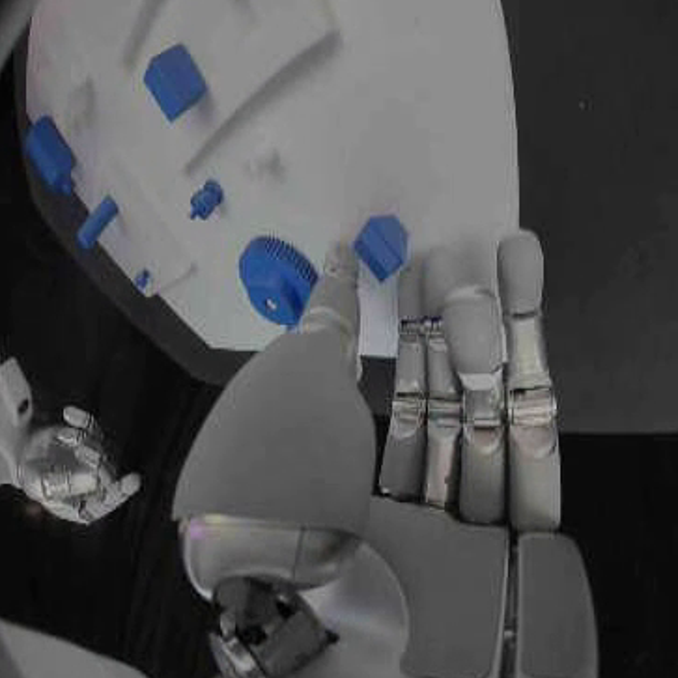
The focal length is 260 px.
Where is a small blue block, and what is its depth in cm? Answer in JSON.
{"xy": [381, 243], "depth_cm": 11.6}
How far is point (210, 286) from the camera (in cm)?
20.5
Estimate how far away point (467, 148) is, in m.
0.086
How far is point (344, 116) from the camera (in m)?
0.087
